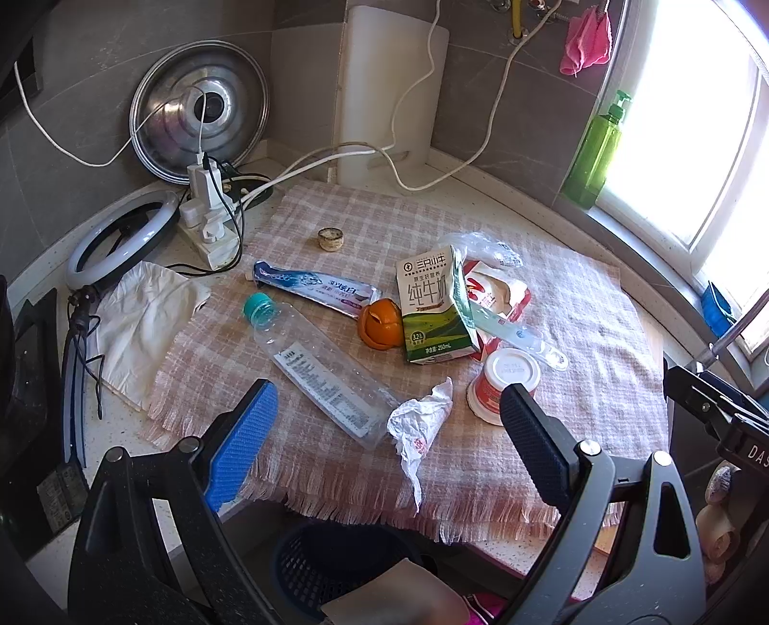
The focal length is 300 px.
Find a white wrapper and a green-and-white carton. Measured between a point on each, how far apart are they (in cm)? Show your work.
White wrapper: at (415, 424), depth ≈ 21.4 cm
Green-and-white carton: at (439, 326), depth ≈ 26.8 cm
Difference across the image ≈ 7.6 cm
Depth difference = 26.8 − 21.4 = 5.4 cm
Total distance = √(difference across the image² + depth difference²) = √(7.6² + 5.4²) = 9.3 cm
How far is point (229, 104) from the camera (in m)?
0.404
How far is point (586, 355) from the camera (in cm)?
32.1
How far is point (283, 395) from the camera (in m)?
0.256
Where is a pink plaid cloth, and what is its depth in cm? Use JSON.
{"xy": [479, 489], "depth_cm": 21.3}
